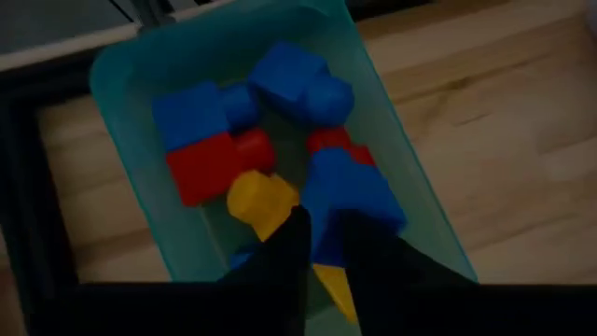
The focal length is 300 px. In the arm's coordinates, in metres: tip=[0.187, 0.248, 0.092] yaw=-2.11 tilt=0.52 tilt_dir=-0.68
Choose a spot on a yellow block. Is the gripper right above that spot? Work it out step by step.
Yellow block: at (262, 200)
Where the gripper would land: (328, 223)
Offset right in the image: about -0.026 m
Offset up in the image: about 0.012 m
Image right, in the arm's axes = (cos(yaw), sin(yaw)) = (cos(-2.11), sin(-2.11)) = (-0.513, -0.858)
Image up, in the arm's axes = (-sin(yaw), cos(yaw)) = (0.858, -0.513)
Move = offset right * image right + offset up * image up = -0.026 * (-0.513, -0.858) + 0.012 * (0.858, -0.513) = (0.024, 0.016) m
Target = tip + move = (0.187, 0.248) + (0.024, 0.016) = (0.211, 0.264) m
Distance to move = sqrt(0.024^2 + 0.016^2) = 0.029 m
Lined up (within 0.02 m)? 0.029 >= 0.02, so no
